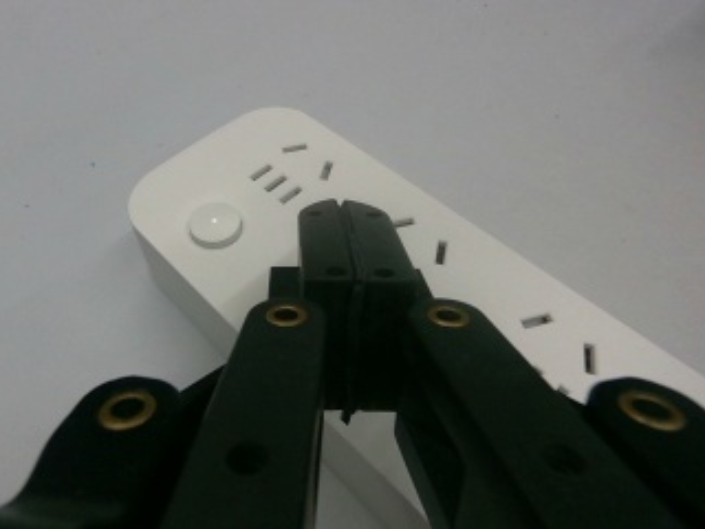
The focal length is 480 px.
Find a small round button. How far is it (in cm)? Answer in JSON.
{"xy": [217, 217], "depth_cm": 13.4}
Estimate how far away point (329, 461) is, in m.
0.122
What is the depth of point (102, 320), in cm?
15.4
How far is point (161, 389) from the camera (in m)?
0.065
